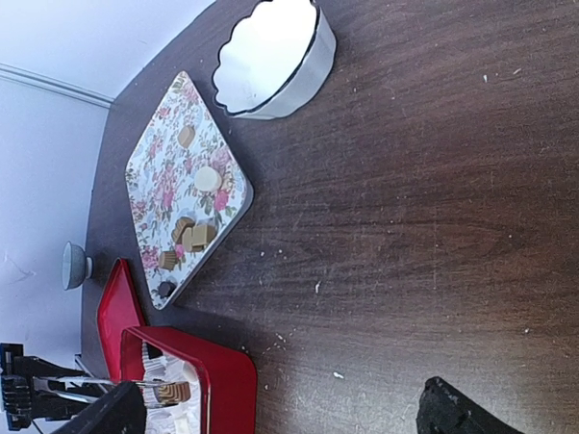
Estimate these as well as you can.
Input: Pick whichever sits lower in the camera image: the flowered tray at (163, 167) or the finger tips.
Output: the finger tips
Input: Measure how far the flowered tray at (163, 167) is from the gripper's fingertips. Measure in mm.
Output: 421 mm
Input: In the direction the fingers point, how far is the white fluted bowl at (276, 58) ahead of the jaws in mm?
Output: 293 mm
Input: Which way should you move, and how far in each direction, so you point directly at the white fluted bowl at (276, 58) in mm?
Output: 2 mm to the left; 126 mm up
